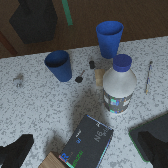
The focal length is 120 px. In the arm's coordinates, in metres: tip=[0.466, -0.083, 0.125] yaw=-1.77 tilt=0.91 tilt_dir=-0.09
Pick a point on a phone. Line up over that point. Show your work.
Phone: at (166, 131)
Where the gripper would land, going straight down: (93, 146)
Offset right in the image ≈ 0.161 m
Offset up in the image ≈ 0.035 m
Image right, in the arm's axes = (cos(yaw), sin(yaw)) = (cos(-1.77), sin(-1.77)) = (-0.198, -0.980)
Image up, in the arm's axes = (-sin(yaw), cos(yaw)) = (0.980, -0.198)
Move = offset right × image right + offset up × image up = 0.161 × (-0.198, -0.980) + 0.035 × (0.980, -0.198) = (0.002, -0.165) m
New position = tip + move = (0.466, -0.083) + (0.002, -0.165) = (0.468, -0.248) m
Distance to move = √(0.002² + (-0.165)²) = 0.165 m
Lined up to begin with (within 0.02 m)? 0.165 ≥ 0.02, so no
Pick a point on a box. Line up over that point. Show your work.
Box: at (87, 144)
Where the gripper would land, going straight down: (93, 146)
Offset right in the image ≈ -0.010 m
Offset up in the image ≈ 0.003 m
Image right, in the arm's axes = (cos(yaw), sin(yaw)) = (cos(-1.77), sin(-1.77)) = (-0.198, -0.980)
Image up, in the arm's axes = (-sin(yaw), cos(yaw)) = (0.980, -0.198)
Move = offset right × image right + offset up × image up = -0.010 × (-0.198, -0.980) + 0.003 × (0.980, -0.198) = (0.005, 0.009) m
New position = tip + move = (0.466, -0.083) + (0.005, 0.009) = (0.471, -0.074) m
Distance to move = √(0.005² + 0.009²) = 0.010 m
Lined up to begin with (within 0.02 m)? 0.010 < 0.02, so yes
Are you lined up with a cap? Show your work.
Cap: at (91, 64)
Where the gripper would land, going straight down: (93, 146)
Offset right in the image ≈ 0.001 m
Offset up in the image ≈ 0.253 m
Image right, in the arm's axes = (cos(yaw), sin(yaw)) = (cos(-1.77), sin(-1.77)) = (-0.198, -0.980)
Image up, in the arm's axes = (-sin(yaw), cos(yaw)) = (0.980, -0.198)
Move = offset right × image right + offset up × image up = 0.001 × (-0.198, -0.980) + 0.253 × (0.980, -0.198) = (0.248, -0.051) m
New position = tip + move = (0.466, -0.083) + (0.248, -0.051) = (0.714, -0.134) m
Distance to move = √(0.248² + (-0.051)²) = 0.253 m
Lined up (within 0.02 m)? 0.253 ≥ 0.02, so no
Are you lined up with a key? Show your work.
Key: at (79, 77)
Where the gripper would land, going straight down: (93, 146)
Offset right in the image ≈ -0.043 m
Offset up in the image ≈ 0.218 m
Image right, in the arm's axes = (cos(yaw), sin(yaw)) = (cos(-1.77), sin(-1.77)) = (-0.198, -0.980)
Image up, in the arm's axes = (-sin(yaw), cos(yaw)) = (0.980, -0.198)
Move = offset right × image right + offset up × image up = -0.043 × (-0.198, -0.980) + 0.218 × (0.980, -0.198) = (0.222, -0.001) m
New position = tip + move = (0.466, -0.083) + (0.222, -0.001) = (0.688, -0.084) m
Distance to move = √(0.222² + (-0.001)²) = 0.222 m
Lined up (within 0.02 m)? 0.222 ≥ 0.02, so no
